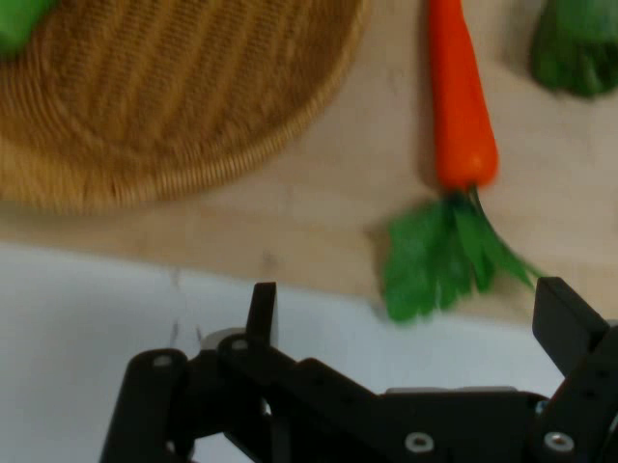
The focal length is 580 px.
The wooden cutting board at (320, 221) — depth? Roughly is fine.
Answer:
~39 cm
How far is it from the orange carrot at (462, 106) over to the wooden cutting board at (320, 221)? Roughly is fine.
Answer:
~12 cm
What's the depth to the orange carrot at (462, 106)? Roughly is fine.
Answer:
~38 cm
